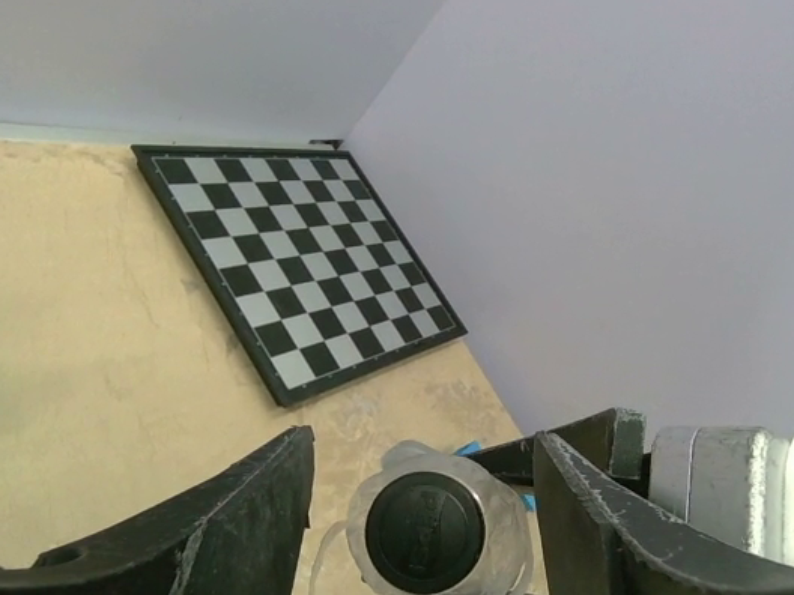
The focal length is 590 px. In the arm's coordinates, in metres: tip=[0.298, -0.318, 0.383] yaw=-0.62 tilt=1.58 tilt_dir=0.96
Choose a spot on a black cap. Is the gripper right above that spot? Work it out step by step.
Black cap: pixel (423, 526)
Spot straight below the gripper: (413, 451)
Error right in the picture ≈ 0.006 m
Error up in the picture ≈ -0.018 m
Picture right, in the arm's axes = (cos(yaw), sin(yaw)) = (cos(-0.62), sin(-0.62)) = (0.814, -0.581)
Picture up, in the arm's axes = (-sin(yaw), cos(yaw)) = (0.581, 0.814)
Move = error right · picture right + error up · picture up = 0.006 · (0.814, -0.581) + (-0.018) · (0.581, 0.814) = (-0.006, -0.018) m
New position = tip + move = (0.298, -0.318) + (-0.006, -0.018) = (0.292, -0.336) m
Distance to move = √((-0.006)² + (-0.018)²) = 0.019 m
Lined up (within 0.02 m)? 0.019 < 0.02, so yes
